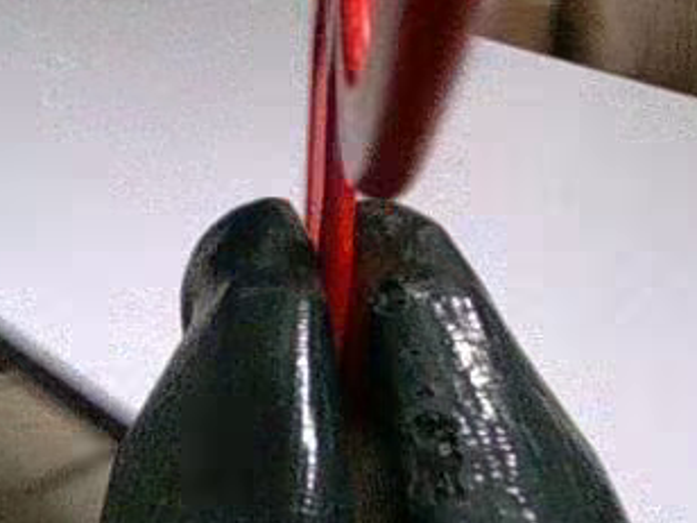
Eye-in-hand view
pixel (358,404) or pixel (603,93) farther away: pixel (603,93)
dist pixel (145,435) to pixel (603,93) (centimetres): 80
larger camera distance pixel (145,435) or pixel (118,376): pixel (118,376)
pixel (308,322) distance from viewpoint (centimetres): 7
depth reading for pixel (419,365) (centimetres): 7
dist pixel (118,376) to pixel (474,433) (centimetres): 26
camera-to-pixel (474,433) distance (centimetres): 7
